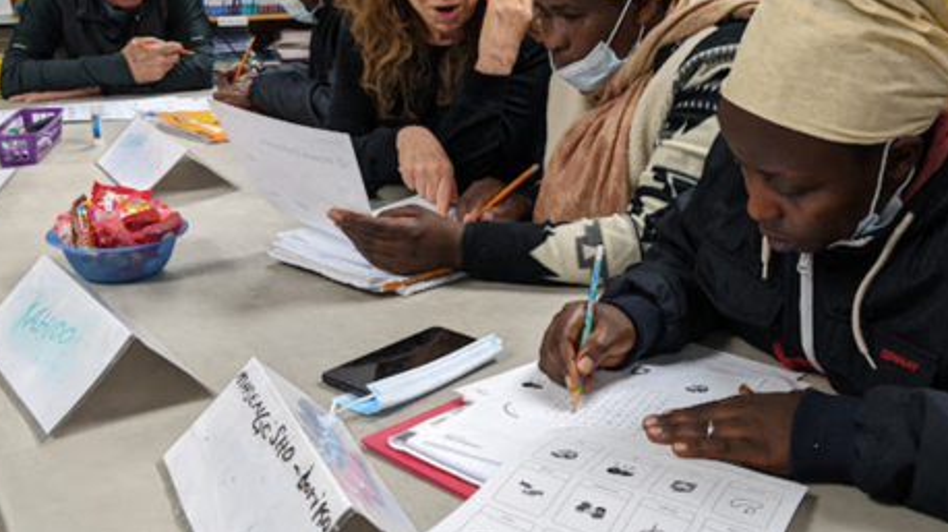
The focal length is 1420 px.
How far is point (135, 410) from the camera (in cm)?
124.8
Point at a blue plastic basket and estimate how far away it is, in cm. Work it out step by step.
Position in the image: (119, 259)
Opposite edges: (50, 245), (172, 253)
Size in the image = sqrt((172 - 50)**2 + (253 - 245)**2) = 122 px
Real size ~ 13.5 cm
Distance from the camera = focal length * real size / size in the image = 1420 * 13.5 / 122 = 157.1 cm
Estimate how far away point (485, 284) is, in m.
1.580
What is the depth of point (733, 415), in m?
1.147
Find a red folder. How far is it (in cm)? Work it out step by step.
Position in the image: (412, 460)
Opposite edges: (386, 429), (475, 491)
Size in the image = sqrt((475 - 386)**2 + (491 - 429)**2) = 108 px
Real size ~ 9.1 cm
Distance from the camera = focal length * real size / size in the image = 1420 * 9.1 / 108 = 119.6 cm
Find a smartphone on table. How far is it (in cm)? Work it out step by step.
Position in the image: (394, 359)
Opposite edges: (326, 383), (468, 336)
Size in the image = sqrt((468 - 326)**2 + (383 - 336)**2) = 150 px
Real size ~ 14.2 cm
Distance from the camera = focal length * real size / size in the image = 1420 * 14.2 / 150 = 134.4 cm
